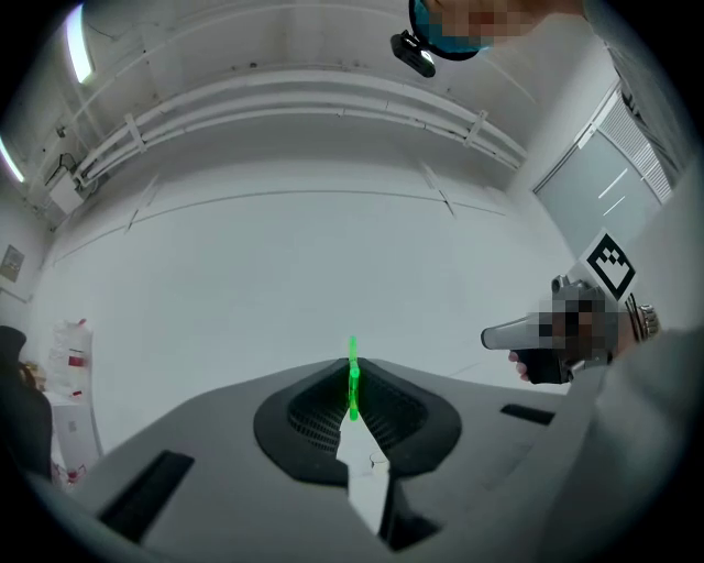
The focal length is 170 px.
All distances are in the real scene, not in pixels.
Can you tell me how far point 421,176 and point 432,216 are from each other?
17.29 inches

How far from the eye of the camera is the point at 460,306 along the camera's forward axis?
701 millimetres

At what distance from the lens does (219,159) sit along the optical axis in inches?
38.16

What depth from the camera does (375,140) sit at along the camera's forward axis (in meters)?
1.27

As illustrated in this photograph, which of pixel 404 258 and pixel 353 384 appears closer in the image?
pixel 353 384

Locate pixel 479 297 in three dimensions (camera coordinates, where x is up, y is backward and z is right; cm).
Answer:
(-9.5, -73.1, 65.8)

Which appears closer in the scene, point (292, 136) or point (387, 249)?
point (387, 249)

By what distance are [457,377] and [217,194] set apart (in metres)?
1.62

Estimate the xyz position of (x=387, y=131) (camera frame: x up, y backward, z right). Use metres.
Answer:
(1.555, -1.383, 0.383)

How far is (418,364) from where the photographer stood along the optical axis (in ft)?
1.92

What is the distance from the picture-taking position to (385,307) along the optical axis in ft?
2.17

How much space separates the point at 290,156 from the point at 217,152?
0.79m

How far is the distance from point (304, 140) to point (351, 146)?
41.9 cm

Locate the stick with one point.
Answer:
(352, 353)

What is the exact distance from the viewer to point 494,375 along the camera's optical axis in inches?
22.71

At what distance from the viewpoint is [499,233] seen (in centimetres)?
95.4

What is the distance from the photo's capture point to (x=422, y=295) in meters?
0.70

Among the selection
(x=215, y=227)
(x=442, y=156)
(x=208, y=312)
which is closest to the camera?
(x=208, y=312)
